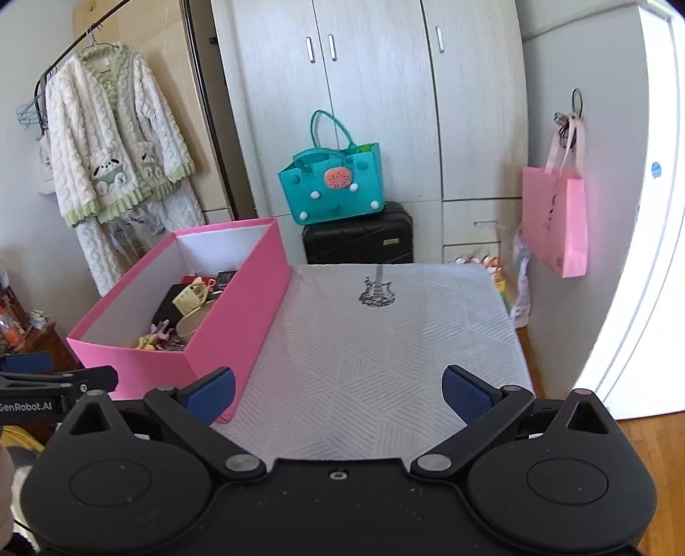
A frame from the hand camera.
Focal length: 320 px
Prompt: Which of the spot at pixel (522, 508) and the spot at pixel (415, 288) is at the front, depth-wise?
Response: The spot at pixel (522, 508), I think.

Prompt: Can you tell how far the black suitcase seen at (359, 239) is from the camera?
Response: Somewhere near 1.019 metres.

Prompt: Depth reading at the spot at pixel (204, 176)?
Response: Roughly 1.279 metres from the viewpoint.

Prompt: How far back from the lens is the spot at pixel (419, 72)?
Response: I'd estimate 0.913 metres.

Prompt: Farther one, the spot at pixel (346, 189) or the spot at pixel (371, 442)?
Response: I think the spot at pixel (346, 189).

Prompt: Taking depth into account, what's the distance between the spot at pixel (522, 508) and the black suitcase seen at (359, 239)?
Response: Looks like 0.995 metres.

